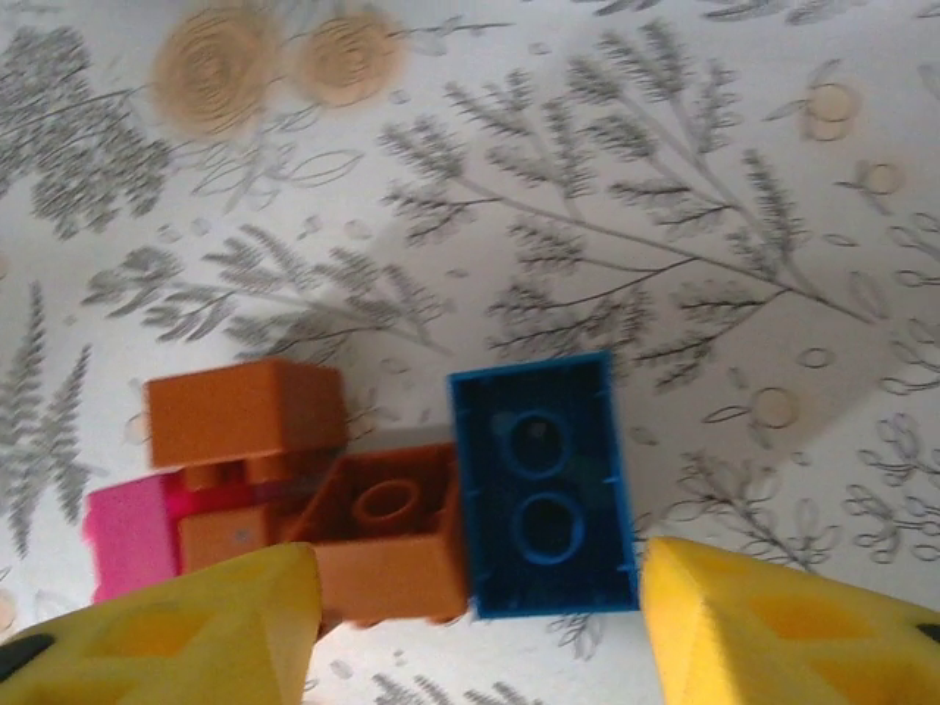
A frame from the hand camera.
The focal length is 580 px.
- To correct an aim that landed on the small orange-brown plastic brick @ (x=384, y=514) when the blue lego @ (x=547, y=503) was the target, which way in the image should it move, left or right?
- Right
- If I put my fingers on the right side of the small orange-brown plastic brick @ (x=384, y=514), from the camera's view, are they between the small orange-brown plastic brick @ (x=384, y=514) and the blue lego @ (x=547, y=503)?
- Yes
